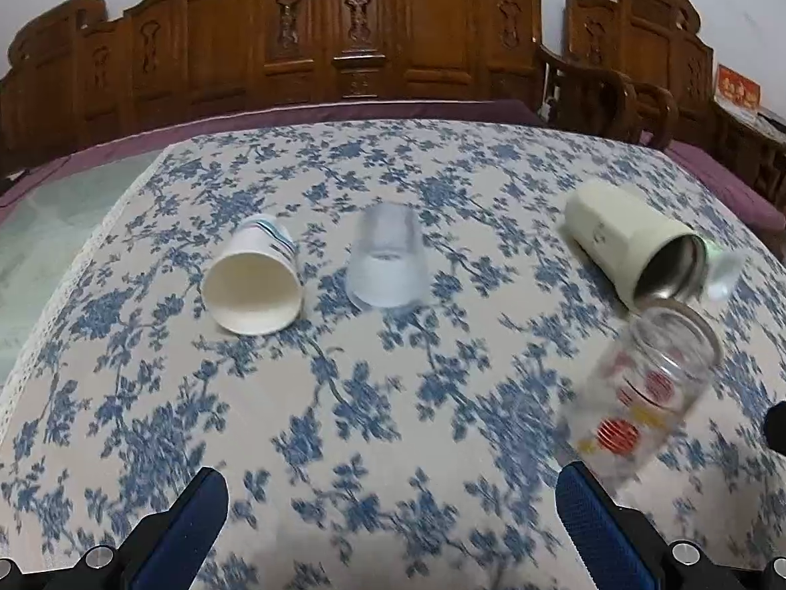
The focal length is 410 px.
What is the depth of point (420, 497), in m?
0.216
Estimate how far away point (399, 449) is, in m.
0.236
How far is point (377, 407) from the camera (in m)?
0.254
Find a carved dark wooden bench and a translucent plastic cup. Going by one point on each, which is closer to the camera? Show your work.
Carved dark wooden bench: pixel (327, 26), depth ≈ 97.3 cm
Translucent plastic cup: pixel (387, 260), depth ≈ 29.1 cm
Comparison: 29.1 < 97.3
Closer: translucent plastic cup
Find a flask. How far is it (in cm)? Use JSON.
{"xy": [638, 243], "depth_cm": 27.2}
